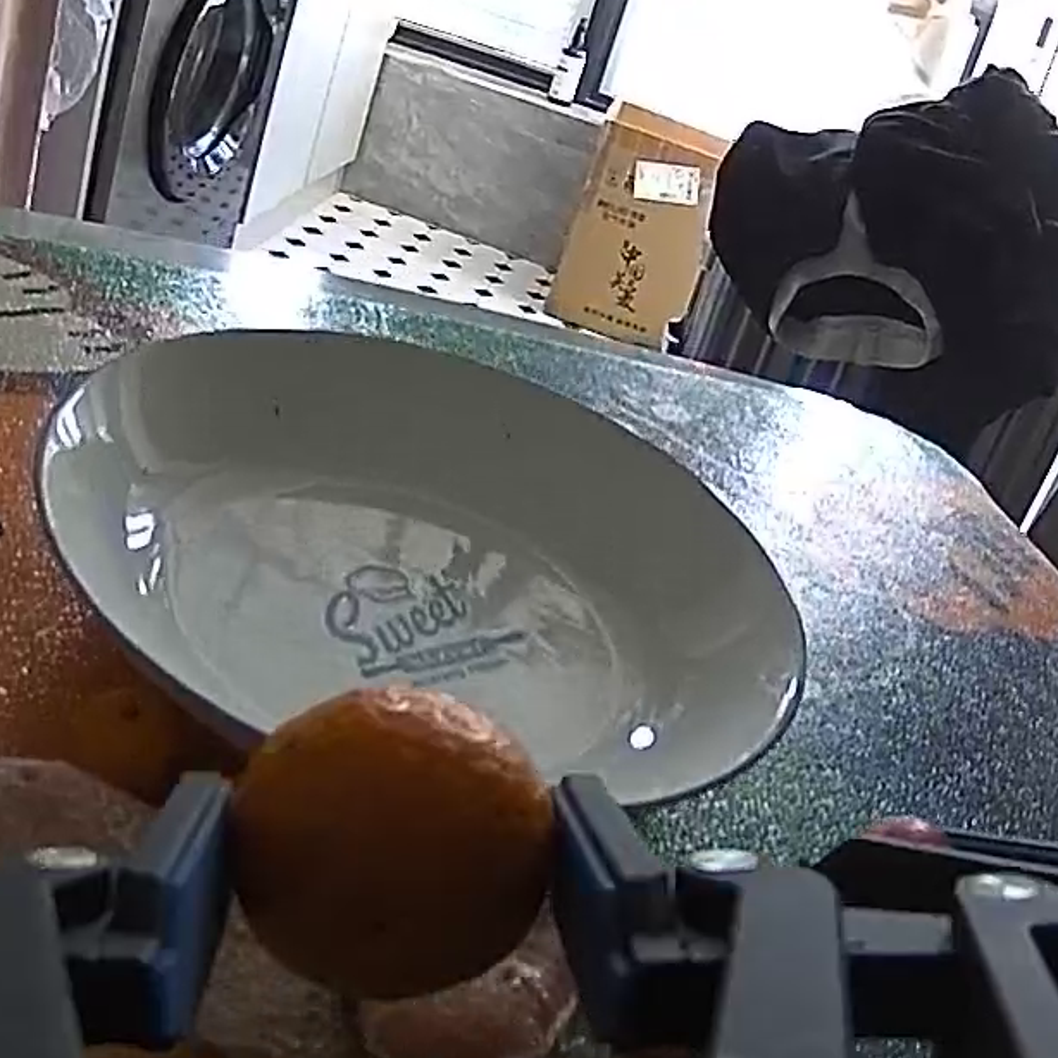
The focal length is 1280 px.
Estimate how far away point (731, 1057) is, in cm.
7.2
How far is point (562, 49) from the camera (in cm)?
276.3
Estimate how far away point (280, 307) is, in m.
0.515
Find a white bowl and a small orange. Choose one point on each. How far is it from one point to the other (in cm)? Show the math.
White bowl: pixel (293, 521), depth ~ 36.6 cm
Small orange: pixel (390, 824), depth ~ 12.9 cm
Difference in the image plane ~ 3.9 cm
Depth difference = 36.6 - 12.9 = 23.7 cm
Total distance = sqrt(difference in the image plane**2 + depth difference**2) = sqrt(3.9**2 + 23.7**2) = 24.0 cm
